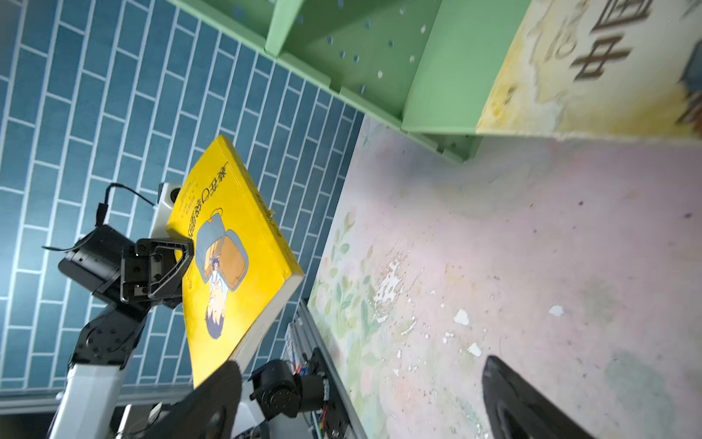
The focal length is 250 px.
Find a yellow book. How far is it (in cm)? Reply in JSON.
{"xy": [242, 278], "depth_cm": 18.8}
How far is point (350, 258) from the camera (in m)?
0.58
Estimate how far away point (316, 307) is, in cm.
68.9
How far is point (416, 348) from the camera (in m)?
0.35
